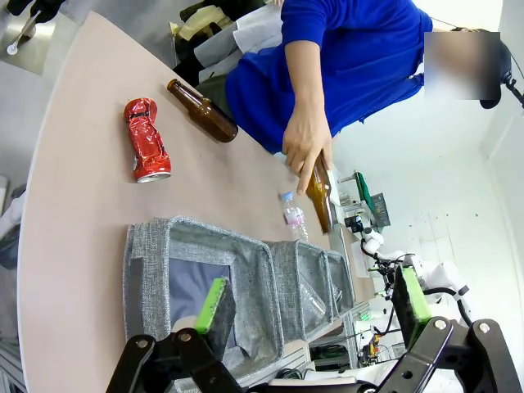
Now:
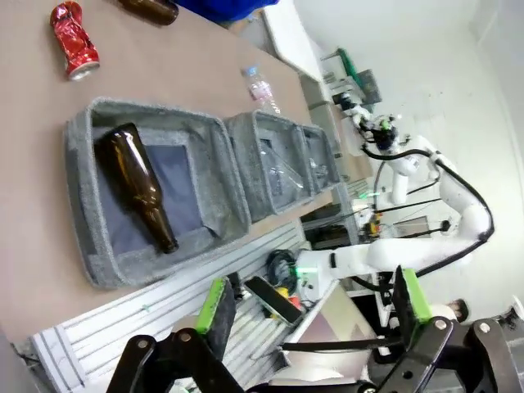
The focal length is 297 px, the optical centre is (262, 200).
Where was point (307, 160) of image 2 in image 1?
[330, 287]
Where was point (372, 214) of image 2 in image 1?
[372, 336]
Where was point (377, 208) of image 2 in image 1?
[379, 330]
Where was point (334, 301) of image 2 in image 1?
out of view
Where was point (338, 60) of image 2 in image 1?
[354, 184]
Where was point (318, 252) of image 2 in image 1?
[326, 373]
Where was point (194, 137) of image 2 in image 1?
[238, 259]
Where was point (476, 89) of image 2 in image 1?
[482, 210]
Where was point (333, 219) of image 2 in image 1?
[335, 340]
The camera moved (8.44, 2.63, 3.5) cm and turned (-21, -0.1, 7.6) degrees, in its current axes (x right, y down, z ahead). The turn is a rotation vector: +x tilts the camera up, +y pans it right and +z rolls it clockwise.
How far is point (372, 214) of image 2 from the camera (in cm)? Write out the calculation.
Match in image 1: (372, 336)
Lens distortion: too large to triangulate
Estimated depth ≈ 215.4 cm
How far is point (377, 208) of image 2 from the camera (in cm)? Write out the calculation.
Match in image 1: (379, 330)
Lens distortion: too large to triangulate
Estimated depth ≈ 201.9 cm
